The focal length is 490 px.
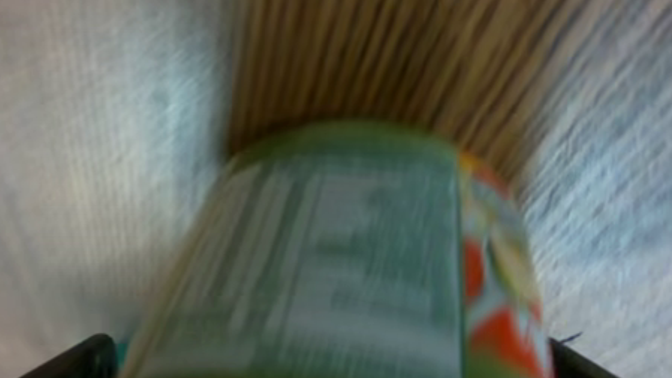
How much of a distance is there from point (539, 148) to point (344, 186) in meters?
0.038

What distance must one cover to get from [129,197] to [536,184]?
0.091 m

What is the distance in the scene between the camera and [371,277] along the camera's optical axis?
2.49 inches

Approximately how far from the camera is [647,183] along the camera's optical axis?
8.9 centimetres

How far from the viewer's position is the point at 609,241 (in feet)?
0.329

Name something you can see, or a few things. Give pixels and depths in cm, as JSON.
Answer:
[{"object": "green bottle", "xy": [328, 272], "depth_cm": 6.4}]

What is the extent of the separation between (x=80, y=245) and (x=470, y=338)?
11.5 centimetres

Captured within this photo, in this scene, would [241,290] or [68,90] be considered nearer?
[241,290]

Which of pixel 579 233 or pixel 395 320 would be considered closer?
pixel 395 320

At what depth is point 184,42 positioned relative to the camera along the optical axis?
8.5 centimetres

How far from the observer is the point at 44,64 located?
94 millimetres

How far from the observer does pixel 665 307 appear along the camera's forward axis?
0.364 feet

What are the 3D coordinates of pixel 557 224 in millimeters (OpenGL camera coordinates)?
(45, -7, -100)

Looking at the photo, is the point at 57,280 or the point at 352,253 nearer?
the point at 352,253

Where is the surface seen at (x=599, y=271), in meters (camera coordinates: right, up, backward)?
(0.057, -0.018, -0.107)

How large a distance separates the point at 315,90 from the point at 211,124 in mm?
24

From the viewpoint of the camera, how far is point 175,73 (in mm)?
90

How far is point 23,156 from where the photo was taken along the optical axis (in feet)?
0.371
